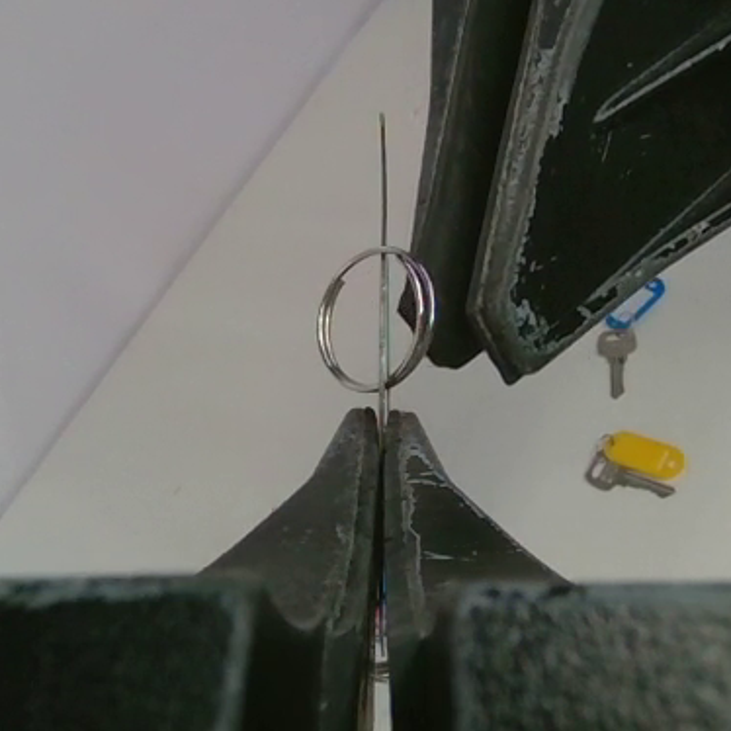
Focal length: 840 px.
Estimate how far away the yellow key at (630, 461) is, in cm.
48.4
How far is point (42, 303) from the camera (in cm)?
74.3
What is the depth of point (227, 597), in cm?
3.4
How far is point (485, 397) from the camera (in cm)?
57.7
